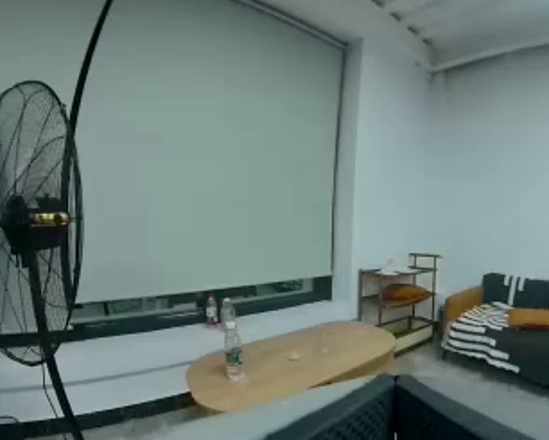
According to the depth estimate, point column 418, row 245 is 233 cm from the camera.
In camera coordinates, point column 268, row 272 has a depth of 194 cm.
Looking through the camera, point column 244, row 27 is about 182 cm away.
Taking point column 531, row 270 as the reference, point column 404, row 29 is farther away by 66 cm.
